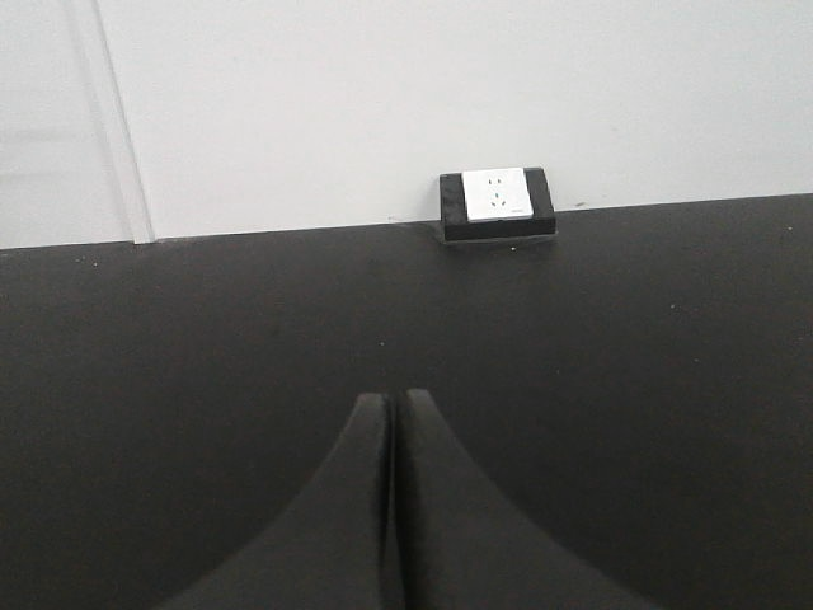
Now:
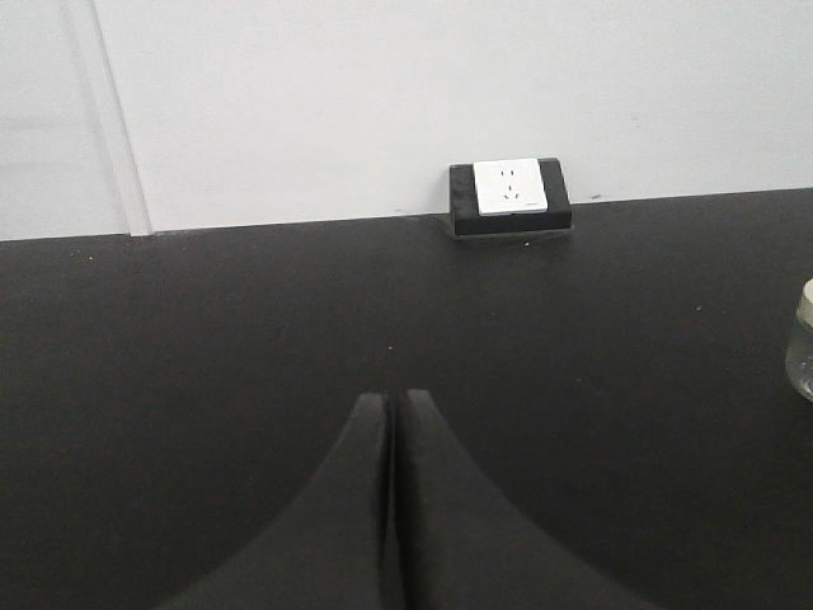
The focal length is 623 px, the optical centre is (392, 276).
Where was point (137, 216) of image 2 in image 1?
[141, 223]
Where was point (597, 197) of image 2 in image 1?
[581, 205]
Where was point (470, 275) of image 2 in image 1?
[459, 278]
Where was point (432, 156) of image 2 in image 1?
[423, 166]
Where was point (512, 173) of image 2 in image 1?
[499, 181]
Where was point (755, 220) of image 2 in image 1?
[732, 226]
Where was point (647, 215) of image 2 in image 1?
[629, 221]
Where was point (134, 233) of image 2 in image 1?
[137, 240]
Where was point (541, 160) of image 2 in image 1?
[527, 169]
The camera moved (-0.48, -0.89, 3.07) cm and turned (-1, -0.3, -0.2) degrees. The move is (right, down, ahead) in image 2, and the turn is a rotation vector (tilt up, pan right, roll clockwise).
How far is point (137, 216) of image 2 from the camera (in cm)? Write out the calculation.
Same point in image 1: (141, 223)
Lens distortion: small
Without the rotation = (141, 223) rotated by (1, 0.3, 0.2) degrees = (145, 211)
Shift in x = 145 - 137 = 8 px, too small to triangulate
Estimated depth ≈ 85.8 cm
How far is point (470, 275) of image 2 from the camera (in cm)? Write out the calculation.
Same point in image 1: (459, 278)
Lens distortion: small
Without the rotation = (459, 278) rotated by (1, 0.3, 0.2) degrees = (462, 267)
Shift in x = 462 - 470 = -8 px, too small to triangulate
Estimated depth ≈ 68.7 cm
